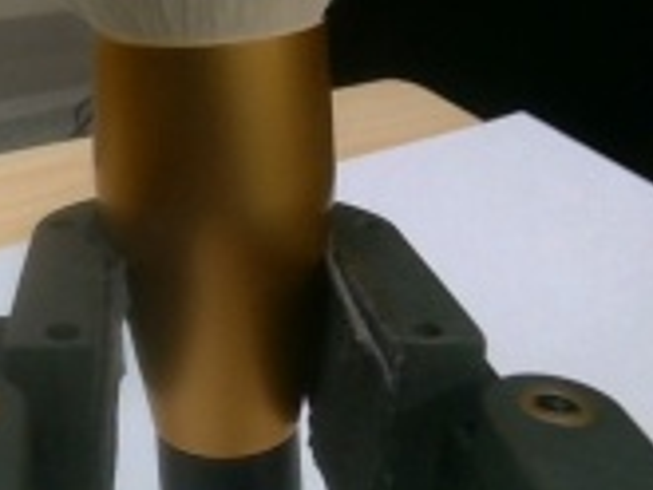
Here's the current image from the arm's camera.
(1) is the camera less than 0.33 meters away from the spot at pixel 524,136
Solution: no
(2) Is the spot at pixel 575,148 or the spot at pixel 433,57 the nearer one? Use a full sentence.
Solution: Out of the spot at pixel 575,148 and the spot at pixel 433,57, closest to the camera is the spot at pixel 575,148.
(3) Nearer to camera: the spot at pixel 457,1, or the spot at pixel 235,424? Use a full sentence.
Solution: In the comparison between the spot at pixel 457,1 and the spot at pixel 235,424, the closer to the camera is the spot at pixel 235,424.
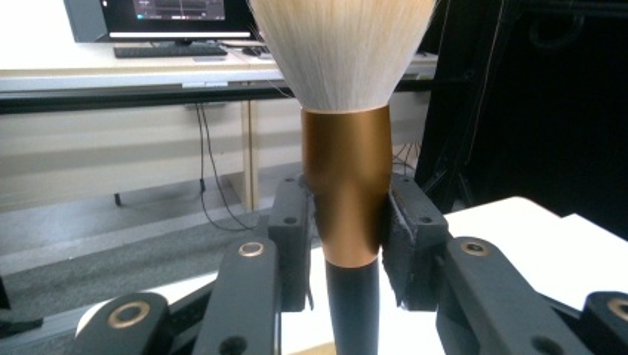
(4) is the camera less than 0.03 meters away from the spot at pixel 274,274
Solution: no
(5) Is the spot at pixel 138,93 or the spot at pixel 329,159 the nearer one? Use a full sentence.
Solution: Out of the spot at pixel 138,93 and the spot at pixel 329,159, closest to the camera is the spot at pixel 329,159.
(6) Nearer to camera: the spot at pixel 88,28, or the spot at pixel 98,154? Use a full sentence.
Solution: In the comparison between the spot at pixel 88,28 and the spot at pixel 98,154, the closer to the camera is the spot at pixel 98,154.
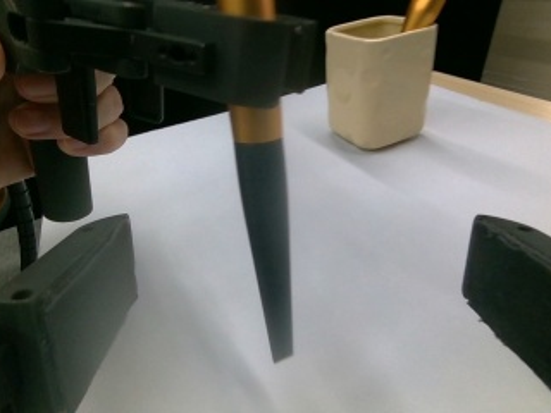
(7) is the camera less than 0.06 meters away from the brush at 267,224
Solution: no
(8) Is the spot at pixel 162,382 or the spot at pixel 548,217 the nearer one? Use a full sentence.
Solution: Out of the spot at pixel 162,382 and the spot at pixel 548,217, closest to the camera is the spot at pixel 162,382.
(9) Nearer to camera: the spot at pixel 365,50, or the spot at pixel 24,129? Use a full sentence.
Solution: In the comparison between the spot at pixel 365,50 and the spot at pixel 24,129, the closer to the camera is the spot at pixel 24,129.
